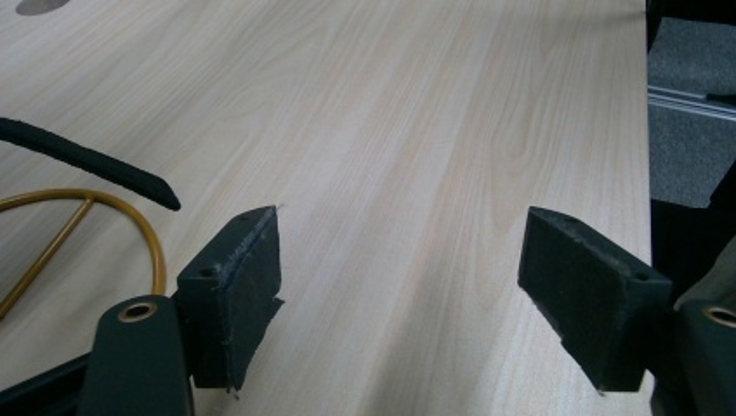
[request] Distance from camera: which is greater, point (x=66, y=174) or point (x=502, y=45)?
A. point (x=502, y=45)
B. point (x=66, y=174)
[reply] A
[request] Distance from camera: which is greater, point (x=467, y=285) or point (x=509, y=110)?
A. point (x=467, y=285)
B. point (x=509, y=110)
[reply] B
[request] Distance from camera: which is greater, point (x=160, y=87) or point (x=72, y=269)?
A. point (x=72, y=269)
B. point (x=160, y=87)
[reply] B
[request] Give me the range from the camera to point (x=52, y=181).
A. 224 mm
B. 116 mm
C. 60 mm
D. 436 mm
[reply] A
